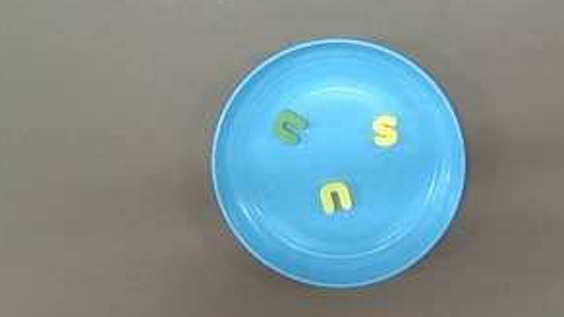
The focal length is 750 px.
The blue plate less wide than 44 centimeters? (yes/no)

yes

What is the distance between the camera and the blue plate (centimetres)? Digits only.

60.1

